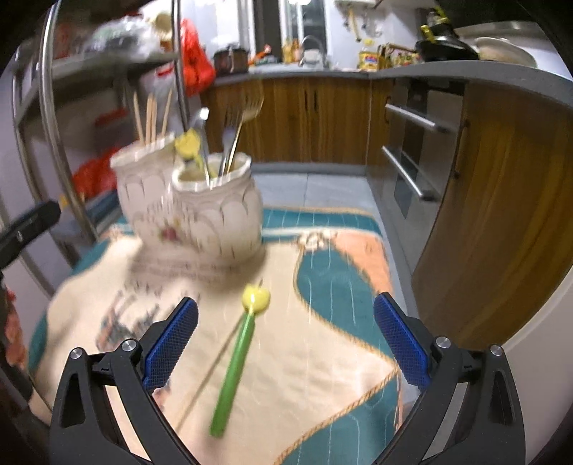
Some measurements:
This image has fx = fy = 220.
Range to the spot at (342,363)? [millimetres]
Looks like 142 mm.
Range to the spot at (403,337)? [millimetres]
Looks like 73 mm.
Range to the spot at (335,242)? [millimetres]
Looks like 247 mm.
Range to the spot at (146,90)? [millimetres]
Looks like 647 mm.
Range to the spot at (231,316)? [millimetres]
Looks like 182 mm.
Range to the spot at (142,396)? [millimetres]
Looks like 40 mm.
